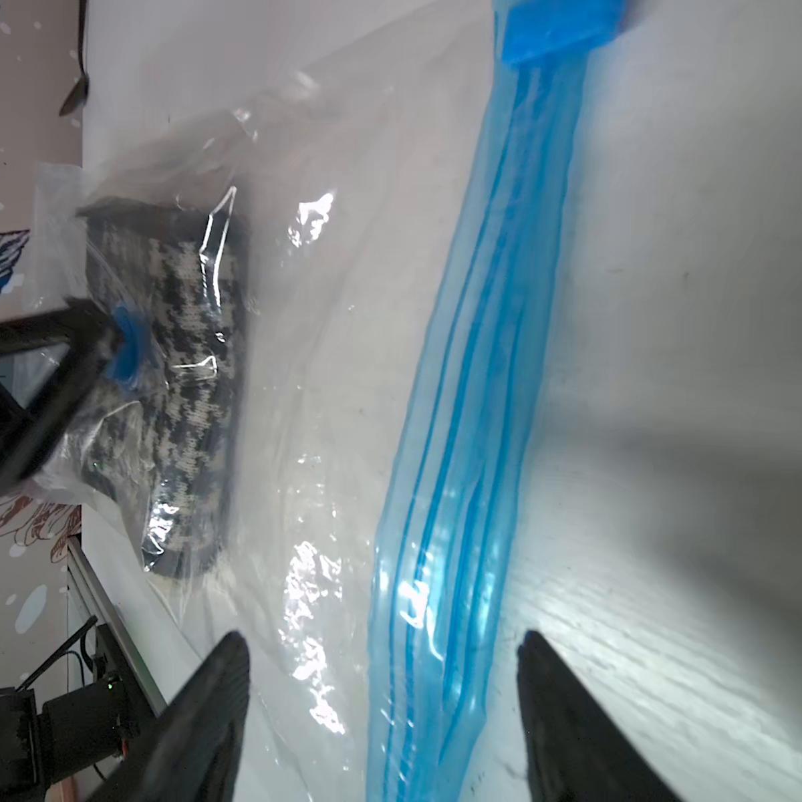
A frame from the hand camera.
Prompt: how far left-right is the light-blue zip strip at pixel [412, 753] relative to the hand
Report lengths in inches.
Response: 0.5 in to the right

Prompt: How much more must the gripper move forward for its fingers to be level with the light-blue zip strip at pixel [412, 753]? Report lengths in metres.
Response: 0.025 m

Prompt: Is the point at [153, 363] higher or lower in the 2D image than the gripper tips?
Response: higher

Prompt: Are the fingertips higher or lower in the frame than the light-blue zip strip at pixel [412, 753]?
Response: higher

